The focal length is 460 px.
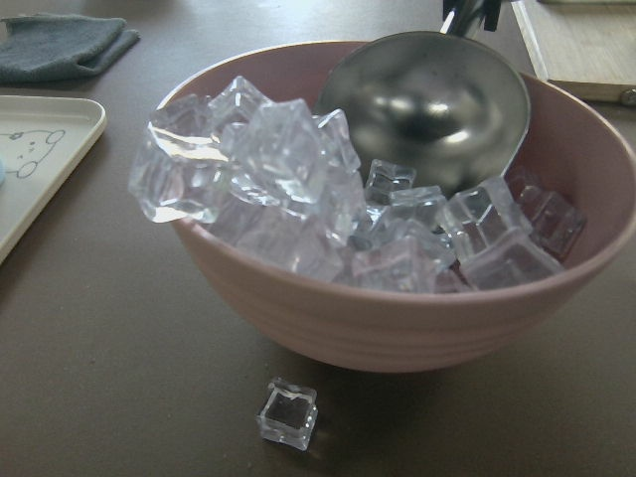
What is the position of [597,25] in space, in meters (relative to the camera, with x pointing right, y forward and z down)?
(0.278, 0.458, -0.215)

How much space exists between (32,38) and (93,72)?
11.8 cm

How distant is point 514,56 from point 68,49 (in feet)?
1.447

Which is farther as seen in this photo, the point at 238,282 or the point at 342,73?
the point at 342,73

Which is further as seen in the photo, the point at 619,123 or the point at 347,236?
the point at 619,123

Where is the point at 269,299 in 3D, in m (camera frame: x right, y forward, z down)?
(-0.015, 0.144, 0.018)

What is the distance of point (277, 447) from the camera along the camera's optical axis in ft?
0.678

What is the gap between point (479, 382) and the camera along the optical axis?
0.225 m

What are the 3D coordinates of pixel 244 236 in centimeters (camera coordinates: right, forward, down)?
(-2.4, 15.3, -0.2)

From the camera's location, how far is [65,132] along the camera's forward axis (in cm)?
37.6

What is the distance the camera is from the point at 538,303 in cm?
14.0

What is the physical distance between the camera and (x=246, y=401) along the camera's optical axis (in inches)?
8.73

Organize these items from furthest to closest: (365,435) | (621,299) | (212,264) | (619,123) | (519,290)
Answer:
1. (619,123)
2. (621,299)
3. (365,435)
4. (212,264)
5. (519,290)

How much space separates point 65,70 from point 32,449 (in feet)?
1.166

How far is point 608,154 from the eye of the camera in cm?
19.5

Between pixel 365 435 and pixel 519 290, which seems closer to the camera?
pixel 519 290

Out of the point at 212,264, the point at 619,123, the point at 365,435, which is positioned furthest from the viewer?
the point at 619,123

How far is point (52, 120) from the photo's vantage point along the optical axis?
389 mm

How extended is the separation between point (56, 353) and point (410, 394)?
0.602 feet

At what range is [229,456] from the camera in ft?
0.671

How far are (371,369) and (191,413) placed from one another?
0.332ft

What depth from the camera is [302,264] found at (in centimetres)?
15.1

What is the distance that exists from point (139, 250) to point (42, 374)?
0.087 metres
